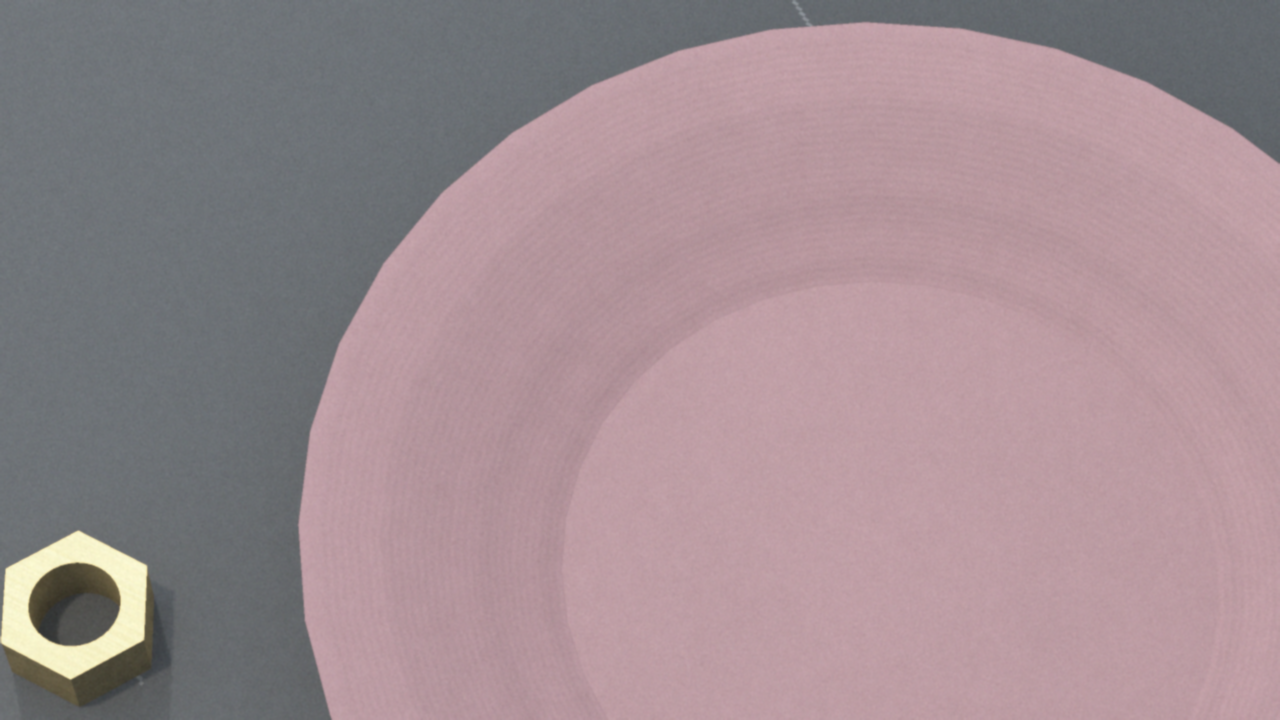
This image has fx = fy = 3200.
point x=1255, y=620 z distance from camera ... 44.6 centimeters
point x=1049, y=295 depth value ... 47.1 centimeters
point x=1278, y=543 range from camera ... 45.0 centimeters
range to the nut at x=65, y=579 ... 44.5 centimeters
est. distance point x=396, y=453 to the nut at x=65, y=579 ... 4.9 centimeters
